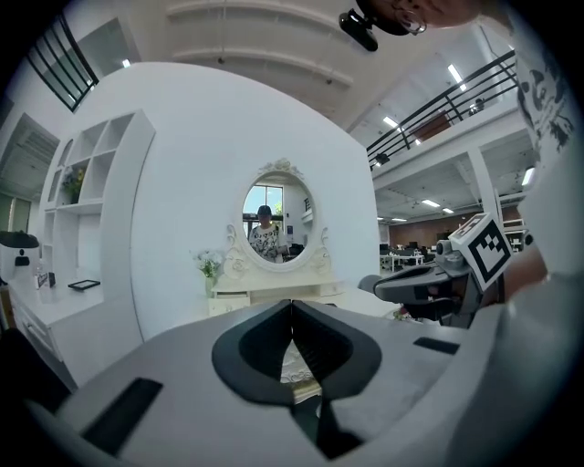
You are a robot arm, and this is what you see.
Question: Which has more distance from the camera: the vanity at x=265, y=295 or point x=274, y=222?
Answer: Point x=274, y=222.

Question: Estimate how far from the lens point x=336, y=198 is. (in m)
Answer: 1.00 m.

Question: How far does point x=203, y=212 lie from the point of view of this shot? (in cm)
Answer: 73 cm.

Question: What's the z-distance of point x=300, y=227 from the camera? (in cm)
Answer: 90 cm.

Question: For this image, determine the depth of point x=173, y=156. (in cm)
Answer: 68 cm.

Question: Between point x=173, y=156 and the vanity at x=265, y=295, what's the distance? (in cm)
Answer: 107 cm.

